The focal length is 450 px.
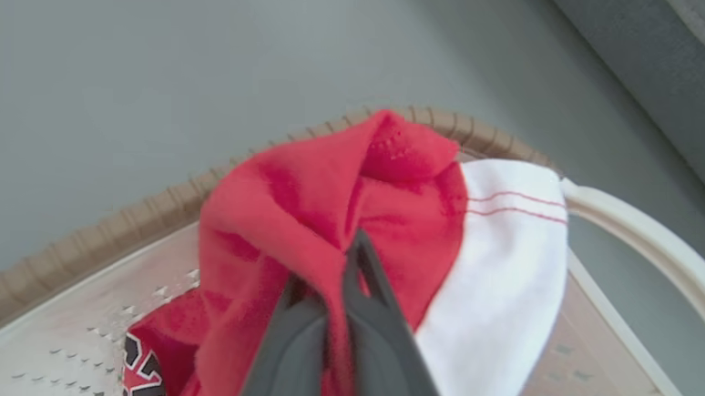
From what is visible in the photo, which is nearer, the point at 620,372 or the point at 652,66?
the point at 620,372

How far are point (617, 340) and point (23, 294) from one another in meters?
0.21

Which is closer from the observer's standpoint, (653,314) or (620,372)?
(620,372)

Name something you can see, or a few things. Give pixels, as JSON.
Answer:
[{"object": "clothing", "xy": [310, 189]}]

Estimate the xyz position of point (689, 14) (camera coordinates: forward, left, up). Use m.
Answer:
(0.281, -0.217, 0.119)

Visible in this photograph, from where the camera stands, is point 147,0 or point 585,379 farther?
point 147,0

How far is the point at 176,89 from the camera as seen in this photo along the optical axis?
34.1cm

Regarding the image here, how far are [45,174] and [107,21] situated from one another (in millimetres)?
135

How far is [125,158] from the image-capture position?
31.1cm

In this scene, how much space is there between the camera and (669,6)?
0.948 ft

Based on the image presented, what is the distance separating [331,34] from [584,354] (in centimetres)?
32.2

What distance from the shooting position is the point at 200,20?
1.207 ft

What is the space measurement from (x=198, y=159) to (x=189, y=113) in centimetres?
4.0

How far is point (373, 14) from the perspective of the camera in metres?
0.40

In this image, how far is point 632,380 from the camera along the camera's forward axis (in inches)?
6.57

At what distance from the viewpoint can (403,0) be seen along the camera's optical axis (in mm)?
394

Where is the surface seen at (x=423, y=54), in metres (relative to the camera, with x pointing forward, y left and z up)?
(0.380, -0.061, 0.122)

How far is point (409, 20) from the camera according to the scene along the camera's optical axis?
1.273ft
